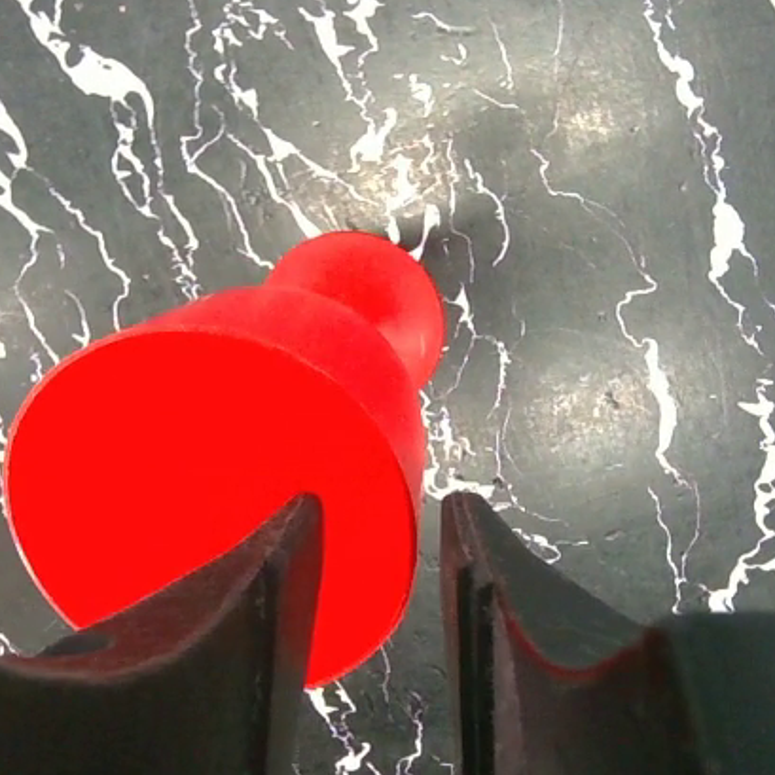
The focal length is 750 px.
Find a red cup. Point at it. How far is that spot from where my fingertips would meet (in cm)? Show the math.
Where the fingertips would meet: pixel (381, 506), depth ~ 14.9 cm
Red cup: pixel (179, 429), depth ~ 14.2 cm
Ahead = object depth - fingertip depth = 14.2 - 14.9 = -0.7 cm
Right of the fingertips ~ -3.8 cm
Down from the fingertips ~ -1.5 cm
Total distance = sqrt(ahead**2 + right**2 + down**2) = sqrt((-0.7)**2 + (-3.8)**2 + (-1.5)**2) = 4.1 cm
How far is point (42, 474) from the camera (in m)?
0.147
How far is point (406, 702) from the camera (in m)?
0.360
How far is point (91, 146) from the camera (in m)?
0.285
